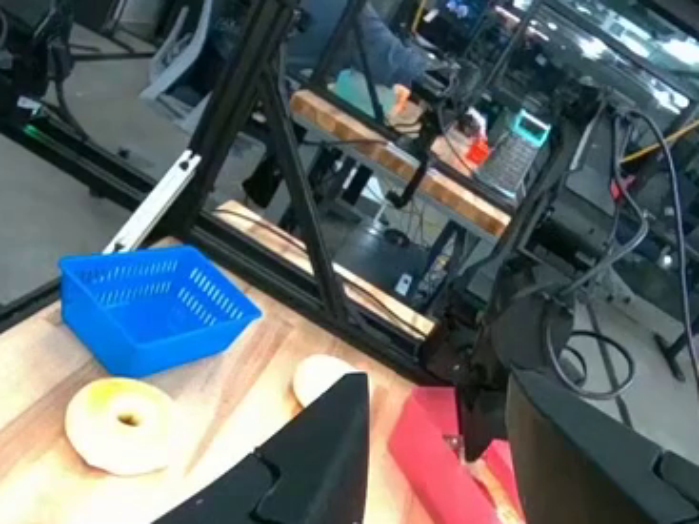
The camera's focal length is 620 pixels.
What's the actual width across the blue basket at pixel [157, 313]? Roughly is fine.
Somewhere near 16 cm.
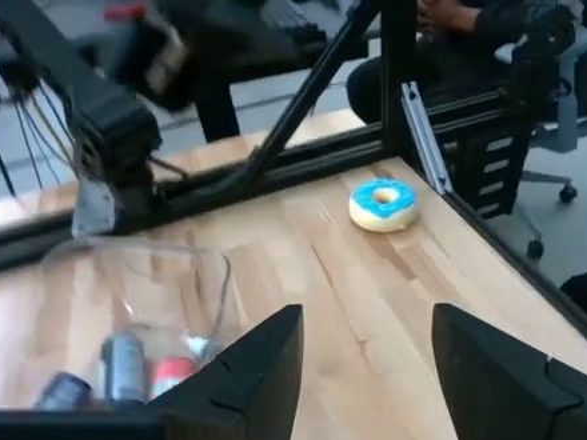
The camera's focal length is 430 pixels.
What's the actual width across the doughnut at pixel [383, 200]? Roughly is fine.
Somewhere near 8 cm.
